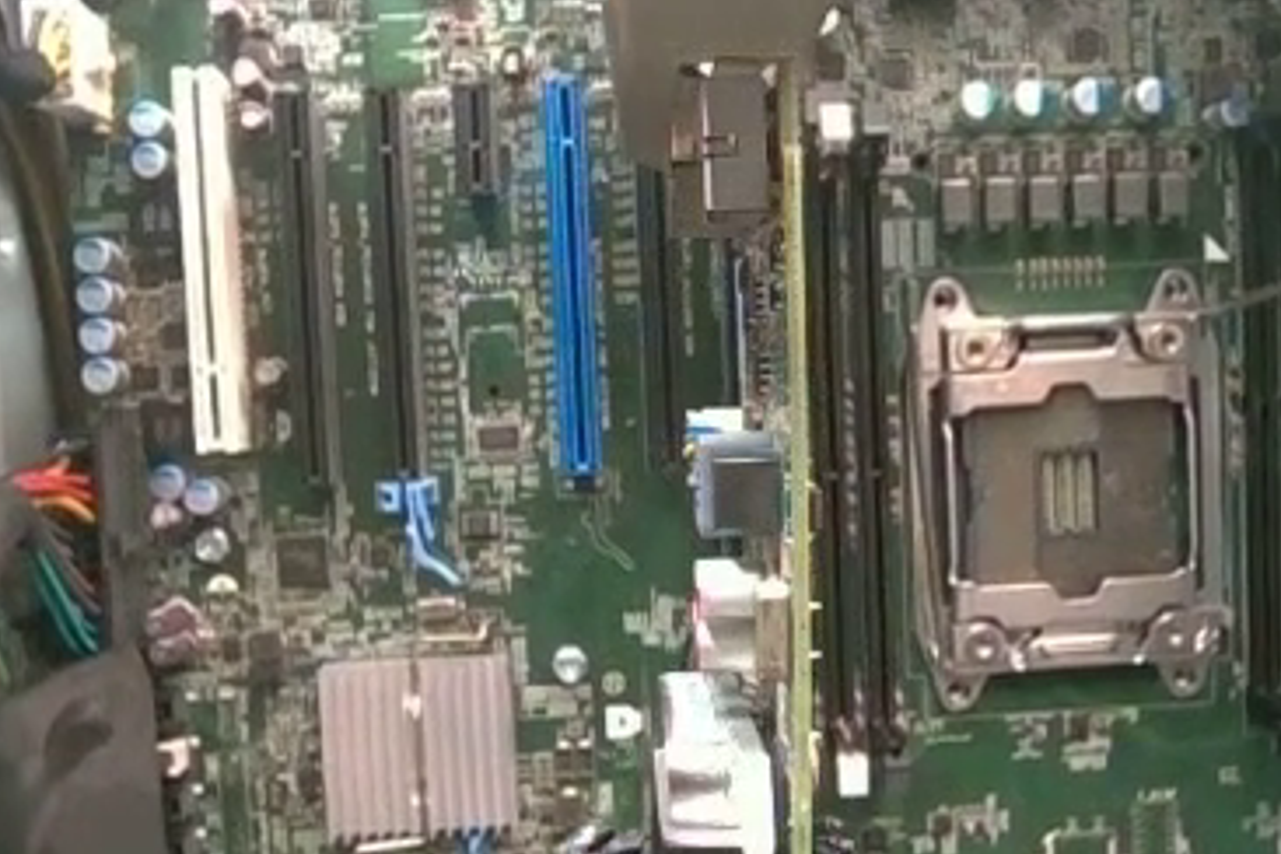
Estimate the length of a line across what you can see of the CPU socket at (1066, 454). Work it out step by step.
Physical size: about 8.3 cm
Opposite edges: (1060, 318), (1077, 667)
Size in the image = sqrt((1077 - 1060)^2 + (667 - 318)^2) = 349 px
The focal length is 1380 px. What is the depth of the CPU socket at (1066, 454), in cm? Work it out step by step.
Distance = focal length * physical size / size in the image = 1380 * 8.3 / 349 = 32.8 cm
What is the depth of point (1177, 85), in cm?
32.4
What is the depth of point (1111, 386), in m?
0.33
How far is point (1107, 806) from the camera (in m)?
0.34
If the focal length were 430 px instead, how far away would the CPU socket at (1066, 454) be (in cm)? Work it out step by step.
Distance = focal length * physical size / size in the image = 430 * 8.3 / 349 = 10.2 cm
